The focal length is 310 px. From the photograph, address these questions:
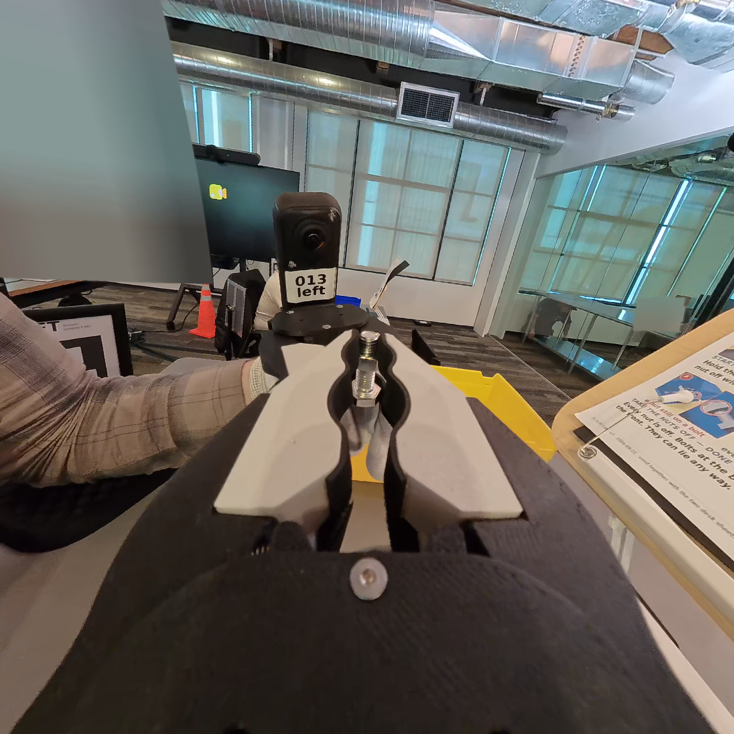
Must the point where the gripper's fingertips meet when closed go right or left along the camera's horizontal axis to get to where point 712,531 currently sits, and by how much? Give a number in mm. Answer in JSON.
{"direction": "right", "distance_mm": 205}

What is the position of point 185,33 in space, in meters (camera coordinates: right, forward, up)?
(-2.079, 3.538, 3.832)

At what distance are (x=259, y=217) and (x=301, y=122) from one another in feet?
6.311

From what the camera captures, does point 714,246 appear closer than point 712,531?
No

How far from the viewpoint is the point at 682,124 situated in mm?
2496

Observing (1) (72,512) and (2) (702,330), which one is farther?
(1) (72,512)

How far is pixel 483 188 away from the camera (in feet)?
15.676

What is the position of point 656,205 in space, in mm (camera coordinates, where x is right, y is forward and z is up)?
(4445, 4727, 2479)

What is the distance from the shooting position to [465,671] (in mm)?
41

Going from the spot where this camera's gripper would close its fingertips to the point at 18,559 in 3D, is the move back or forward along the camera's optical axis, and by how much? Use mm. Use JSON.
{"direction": "forward", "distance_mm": 130}

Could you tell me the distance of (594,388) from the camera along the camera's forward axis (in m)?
0.310

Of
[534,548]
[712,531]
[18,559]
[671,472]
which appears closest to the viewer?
[534,548]

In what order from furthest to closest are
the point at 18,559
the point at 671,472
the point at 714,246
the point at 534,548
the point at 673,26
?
the point at 714,246, the point at 673,26, the point at 18,559, the point at 671,472, the point at 534,548

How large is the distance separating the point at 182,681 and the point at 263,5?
3.551 m

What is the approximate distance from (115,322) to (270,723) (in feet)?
2.810

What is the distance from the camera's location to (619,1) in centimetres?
181.7

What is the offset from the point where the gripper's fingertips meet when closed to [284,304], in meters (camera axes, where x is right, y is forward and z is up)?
(-0.067, 0.098, 0.036)

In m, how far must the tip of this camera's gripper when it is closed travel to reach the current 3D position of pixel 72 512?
0.373

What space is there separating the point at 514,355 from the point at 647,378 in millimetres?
4713

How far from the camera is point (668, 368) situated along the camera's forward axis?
0.276 meters

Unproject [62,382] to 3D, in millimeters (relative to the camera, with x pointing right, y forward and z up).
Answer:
(-316, 320, -16)

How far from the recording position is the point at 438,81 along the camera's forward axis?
3.791m

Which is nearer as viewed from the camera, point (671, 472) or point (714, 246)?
point (671, 472)

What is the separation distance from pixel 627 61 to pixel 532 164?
1.916m

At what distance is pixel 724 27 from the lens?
6.102 feet

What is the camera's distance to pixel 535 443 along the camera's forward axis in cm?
39.5

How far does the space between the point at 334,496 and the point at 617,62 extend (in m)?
3.995
